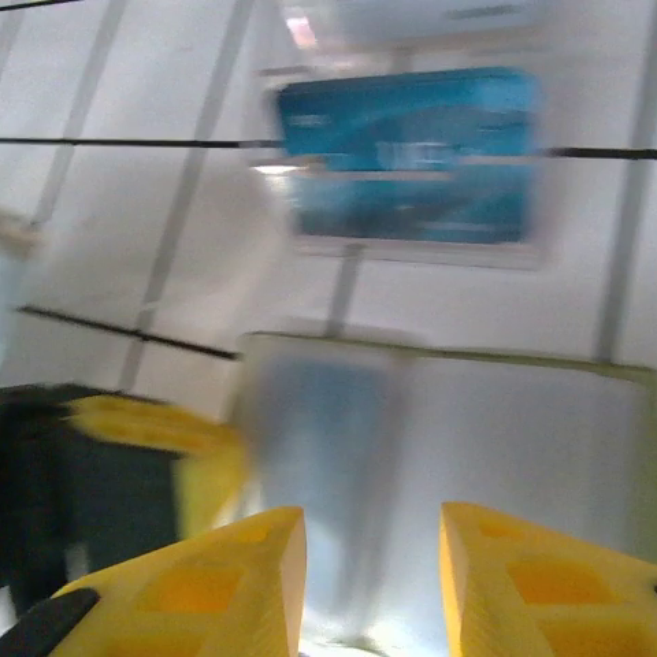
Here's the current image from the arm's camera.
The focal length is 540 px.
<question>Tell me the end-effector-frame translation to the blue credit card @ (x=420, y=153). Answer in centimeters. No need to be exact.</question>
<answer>right: 2, up: 5 and forward: 12</answer>
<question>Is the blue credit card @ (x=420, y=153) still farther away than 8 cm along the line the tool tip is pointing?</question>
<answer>Yes</answer>
